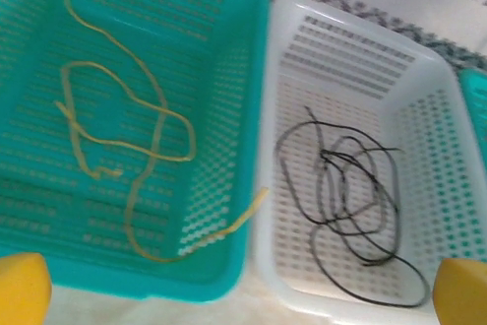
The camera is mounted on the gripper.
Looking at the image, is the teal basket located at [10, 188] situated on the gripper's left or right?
Left
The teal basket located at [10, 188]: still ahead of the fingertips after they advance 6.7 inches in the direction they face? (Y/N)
Y
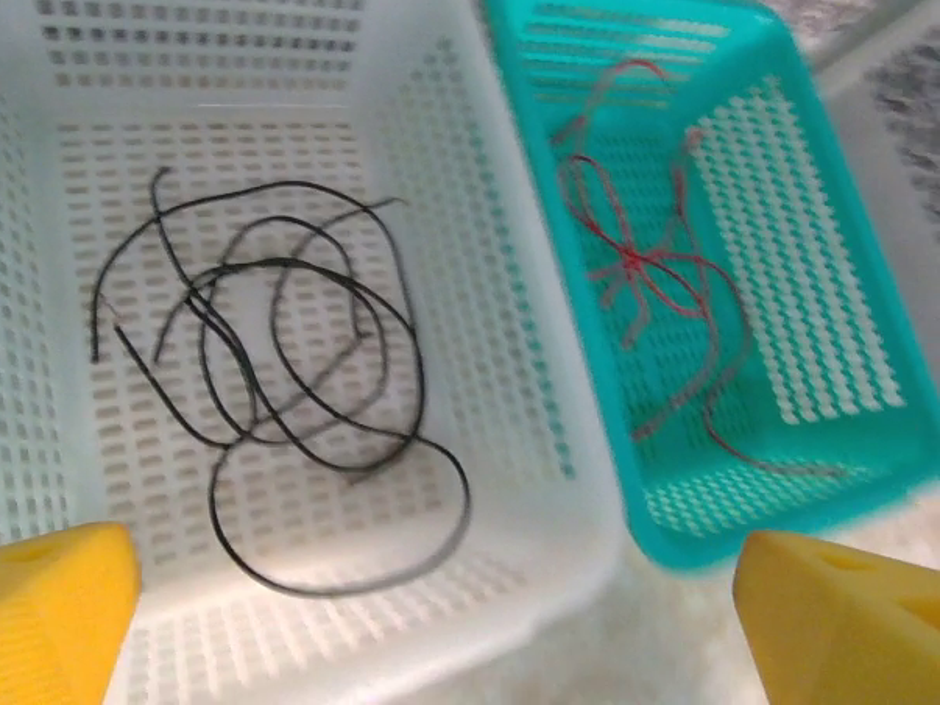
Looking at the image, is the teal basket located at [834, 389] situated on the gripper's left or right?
Right
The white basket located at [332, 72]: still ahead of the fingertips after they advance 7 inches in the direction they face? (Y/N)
Y
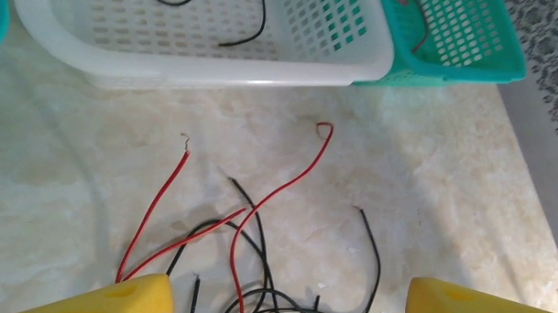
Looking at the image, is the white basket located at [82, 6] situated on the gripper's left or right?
Left
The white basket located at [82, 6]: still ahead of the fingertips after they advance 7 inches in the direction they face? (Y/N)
Y
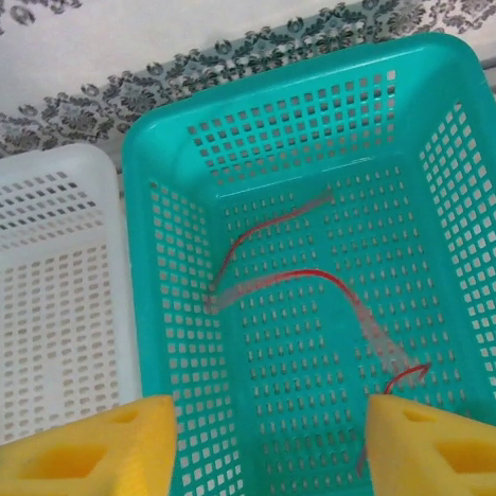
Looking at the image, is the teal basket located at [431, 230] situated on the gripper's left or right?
Right
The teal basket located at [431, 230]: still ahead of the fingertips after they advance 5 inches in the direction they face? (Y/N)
Y
